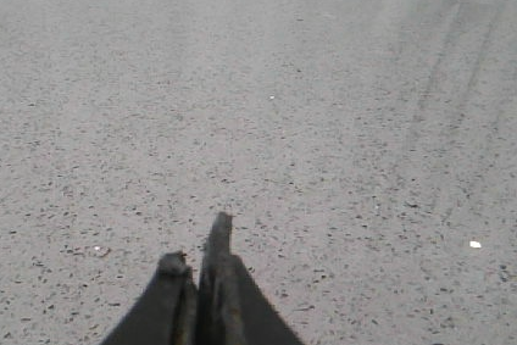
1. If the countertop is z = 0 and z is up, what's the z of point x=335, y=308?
0.0 inches
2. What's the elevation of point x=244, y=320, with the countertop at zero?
3.4 inches
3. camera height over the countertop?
5.9 inches
